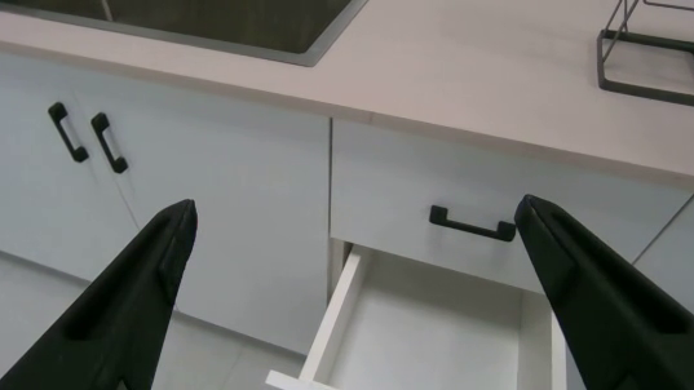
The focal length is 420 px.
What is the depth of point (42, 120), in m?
0.659
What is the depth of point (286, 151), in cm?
54.0
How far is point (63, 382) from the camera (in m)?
0.069
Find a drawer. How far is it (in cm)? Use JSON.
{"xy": [436, 363], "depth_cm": 69.2}
